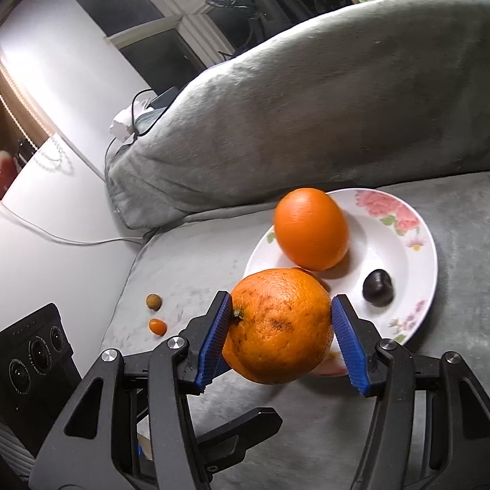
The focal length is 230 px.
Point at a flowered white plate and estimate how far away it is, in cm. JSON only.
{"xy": [390, 237], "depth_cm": 19.0}
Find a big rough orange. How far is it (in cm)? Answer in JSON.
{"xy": [280, 334], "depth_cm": 10.9}
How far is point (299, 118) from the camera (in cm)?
20.4
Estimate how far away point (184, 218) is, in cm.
45.2
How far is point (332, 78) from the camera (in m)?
0.165
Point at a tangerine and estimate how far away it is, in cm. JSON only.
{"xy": [312, 231], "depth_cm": 18.4}
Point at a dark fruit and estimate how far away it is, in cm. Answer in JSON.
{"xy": [377, 290], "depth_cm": 16.3}
